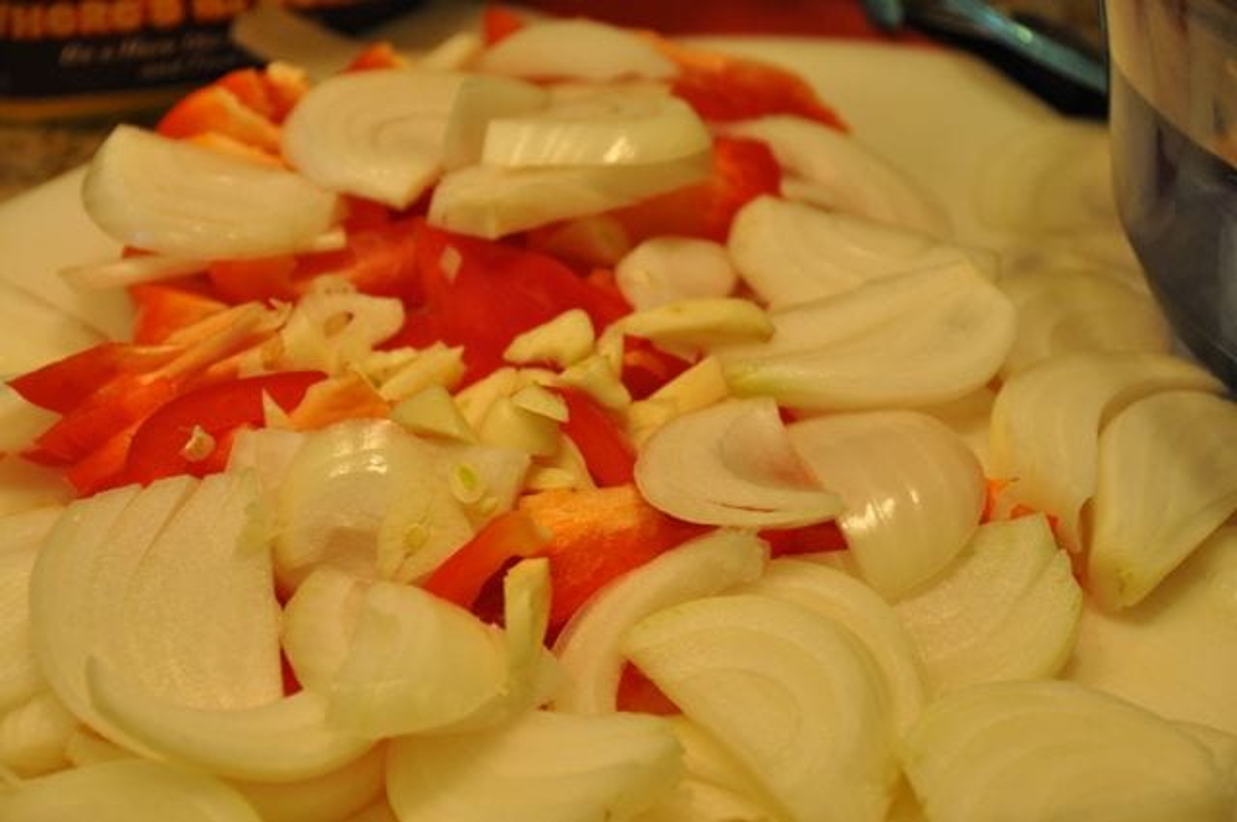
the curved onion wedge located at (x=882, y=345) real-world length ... 2.3 inches
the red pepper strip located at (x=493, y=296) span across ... 1.1 inches
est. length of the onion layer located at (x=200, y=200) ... 2.1 inches
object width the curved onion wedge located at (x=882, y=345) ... 1.0 inches
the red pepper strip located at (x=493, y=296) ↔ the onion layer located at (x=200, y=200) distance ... 2.6 inches
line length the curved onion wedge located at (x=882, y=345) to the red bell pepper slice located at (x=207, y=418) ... 5.2 inches
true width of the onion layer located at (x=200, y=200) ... 0.9 inches
